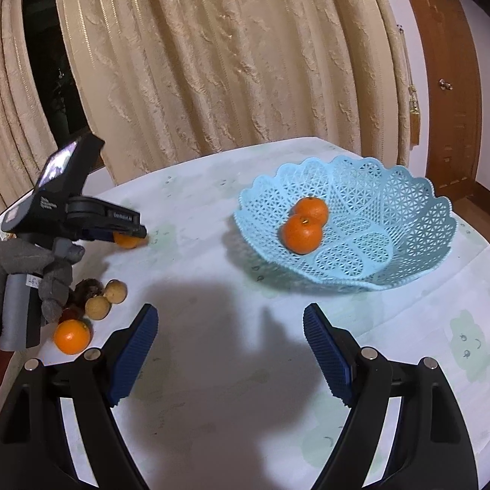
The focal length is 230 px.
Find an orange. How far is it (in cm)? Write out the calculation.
Location: (301, 233)
Endpoints: (282, 225), (319, 244)
Apparent size = sqrt((319 - 282)^2 + (244 - 225)^2) = 42 px
Actual size ≈ 3.9 cm
Distance from the camera = focal length * actual size / apparent size = 230 * 3.9 / 42 = 21.4 cm
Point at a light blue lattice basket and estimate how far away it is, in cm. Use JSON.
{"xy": [389, 232], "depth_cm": 20.9}
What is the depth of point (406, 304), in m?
0.145
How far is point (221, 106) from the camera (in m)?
0.678
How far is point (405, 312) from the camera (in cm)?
14.0
